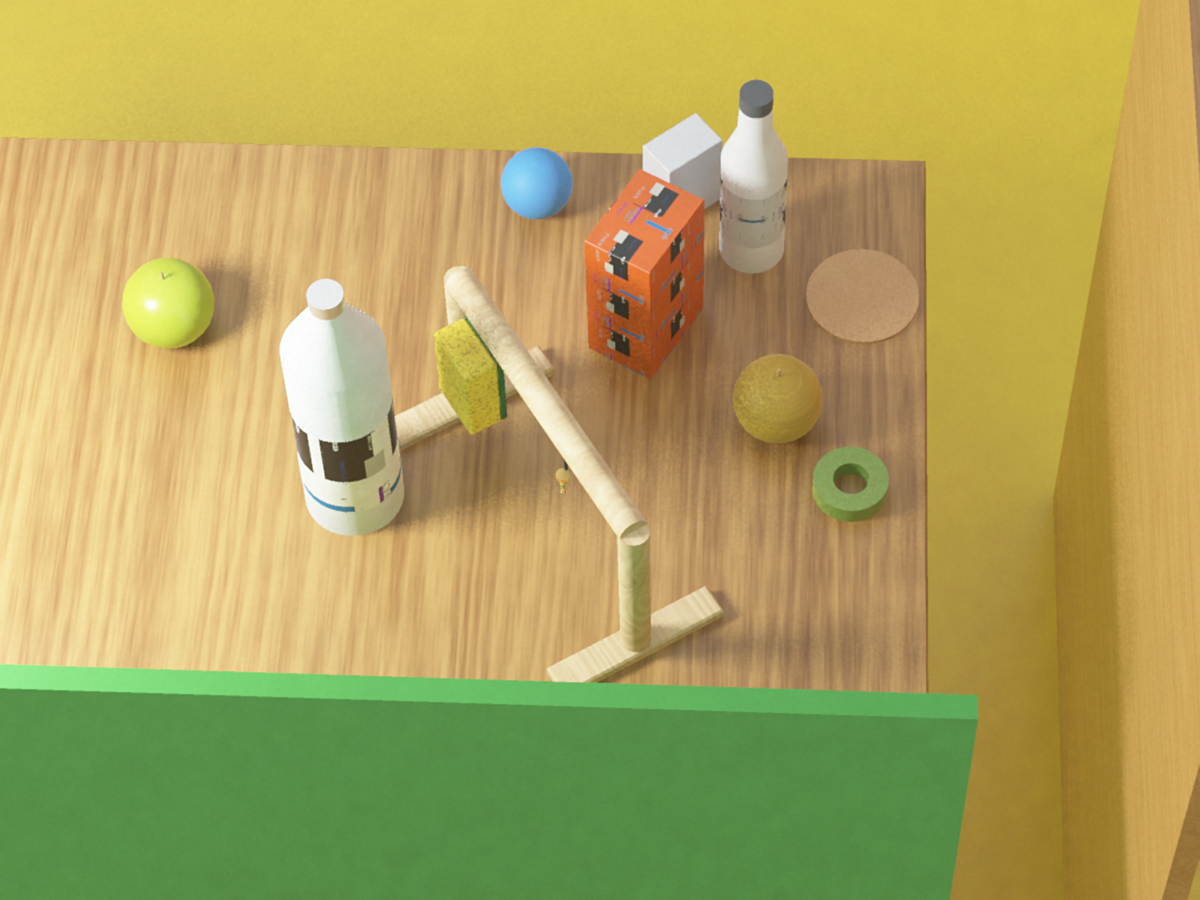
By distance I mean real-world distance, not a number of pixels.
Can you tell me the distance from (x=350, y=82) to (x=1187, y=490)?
5.592ft

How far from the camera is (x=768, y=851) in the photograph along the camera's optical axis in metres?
2.704

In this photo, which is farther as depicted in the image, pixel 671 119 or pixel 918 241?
pixel 671 119

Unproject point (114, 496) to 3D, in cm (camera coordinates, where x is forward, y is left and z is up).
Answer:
(309.3, 43.3, -4.1)

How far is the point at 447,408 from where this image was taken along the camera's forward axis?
10.241 ft

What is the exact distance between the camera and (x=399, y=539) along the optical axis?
10.051 ft

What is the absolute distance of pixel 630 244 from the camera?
302.2 centimetres

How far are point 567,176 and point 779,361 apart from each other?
29.3 cm

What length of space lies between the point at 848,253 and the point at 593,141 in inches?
35.51

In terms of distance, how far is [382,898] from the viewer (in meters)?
2.811

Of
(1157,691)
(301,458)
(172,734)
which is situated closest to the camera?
(172,734)

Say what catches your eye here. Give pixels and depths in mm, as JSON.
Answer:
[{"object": "ball", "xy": [536, 183], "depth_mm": 3194}]

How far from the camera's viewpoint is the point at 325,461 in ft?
9.730

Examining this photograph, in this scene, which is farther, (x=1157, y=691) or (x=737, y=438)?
(x=737, y=438)

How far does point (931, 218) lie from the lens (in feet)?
13.113

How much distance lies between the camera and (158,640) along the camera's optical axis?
301.4cm

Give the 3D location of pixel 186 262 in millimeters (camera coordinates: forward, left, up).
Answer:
(3150, 376, 170)

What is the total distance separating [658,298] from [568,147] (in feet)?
3.380
